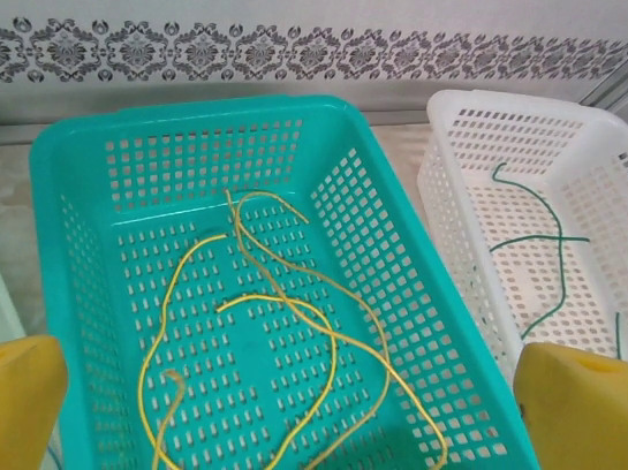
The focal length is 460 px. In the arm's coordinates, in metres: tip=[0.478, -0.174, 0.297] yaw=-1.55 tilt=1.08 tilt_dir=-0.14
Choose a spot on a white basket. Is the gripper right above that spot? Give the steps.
White basket: at (445, 113)
Going straight down, the gripper lands at: (175, 462)
Offset right in the image ≈ 0.213 m
Offset up in the image ≈ 0.302 m
Image right, in the arm's axes = (cos(yaw), sin(yaw)) = (cos(-1.55), sin(-1.55)) = (0.021, -1.000)
Image up, in the arm's axes = (-sin(yaw), cos(yaw)) = (1.000, 0.021)
Move = offset right × image right + offset up × image up = 0.213 × (0.021, -1.000) + 0.302 × (1.000, 0.021) = (0.306, -0.207) m
Goal = tip + move = (0.478, -0.174) + (0.306, -0.207) = (0.784, -0.381) m
Distance to move = √(0.306² + (-0.207)²) = 0.369 m
Lined up (within 0.02 m)? 0.369 ≥ 0.02, so no
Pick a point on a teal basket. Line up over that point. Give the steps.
Teal basket: at (77, 148)
Going straight down, the gripper lands at: (175, 462)
Offset right in the image ≈ -0.103 m
Offset up in the image ≈ 0.183 m
Image right, in the arm's axes = (cos(yaw), sin(yaw)) = (cos(-1.55), sin(-1.55)) = (0.021, -1.000)
Image up, in the arm's axes = (-sin(yaw), cos(yaw)) = (1.000, 0.021)
Move = offset right × image right + offset up × image up = -0.103 × (0.021, -1.000) + 0.183 × (1.000, 0.021) = (0.181, 0.107) m
Goal = tip + move = (0.478, -0.174) + (0.181, 0.107) = (0.659, -0.067) m
Distance to move = √(0.181² + 0.107²) = 0.210 m
Lined up to begin with (within 0.02 m)? 0.210 ≥ 0.02, so no
